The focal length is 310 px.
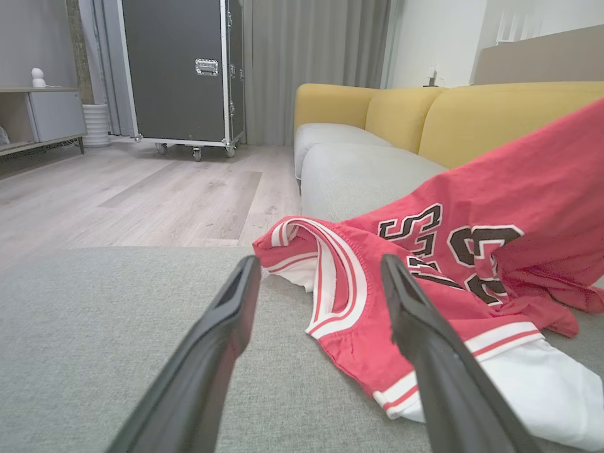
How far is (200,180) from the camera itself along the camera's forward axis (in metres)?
2.033

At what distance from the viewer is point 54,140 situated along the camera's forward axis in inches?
85.83

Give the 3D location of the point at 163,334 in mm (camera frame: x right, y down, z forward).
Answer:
(-112, 88, 251)

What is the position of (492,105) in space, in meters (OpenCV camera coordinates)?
(0.669, -0.427, 1.053)

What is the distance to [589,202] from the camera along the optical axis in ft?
0.773

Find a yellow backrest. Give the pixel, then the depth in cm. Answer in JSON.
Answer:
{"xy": [482, 119], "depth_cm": 109.0}

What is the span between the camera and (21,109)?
6.501 ft

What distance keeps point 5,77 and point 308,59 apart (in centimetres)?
251.9

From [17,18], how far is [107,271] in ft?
9.918

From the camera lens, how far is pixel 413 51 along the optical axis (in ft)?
8.328

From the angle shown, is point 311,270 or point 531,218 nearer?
point 531,218

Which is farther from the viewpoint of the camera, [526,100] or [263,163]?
[263,163]

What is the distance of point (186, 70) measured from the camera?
2289 millimetres

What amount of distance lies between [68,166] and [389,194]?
2357 millimetres

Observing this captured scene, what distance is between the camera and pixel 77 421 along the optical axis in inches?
7.12

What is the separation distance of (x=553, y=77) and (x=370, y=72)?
252.0 cm

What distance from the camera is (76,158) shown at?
2.371 metres

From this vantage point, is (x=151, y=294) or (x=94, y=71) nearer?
(x=151, y=294)
